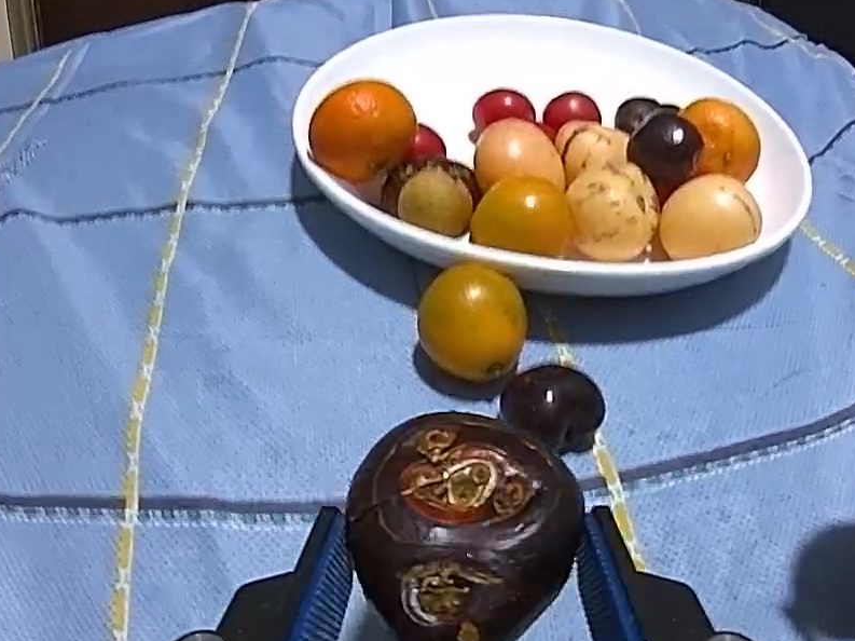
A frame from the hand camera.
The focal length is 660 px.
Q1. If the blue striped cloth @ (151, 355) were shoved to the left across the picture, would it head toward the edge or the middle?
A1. the edge

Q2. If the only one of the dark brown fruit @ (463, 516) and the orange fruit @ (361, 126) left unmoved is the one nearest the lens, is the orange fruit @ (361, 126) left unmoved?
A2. no

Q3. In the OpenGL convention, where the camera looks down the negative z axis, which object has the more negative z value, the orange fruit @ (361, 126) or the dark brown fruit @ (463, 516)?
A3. the orange fruit

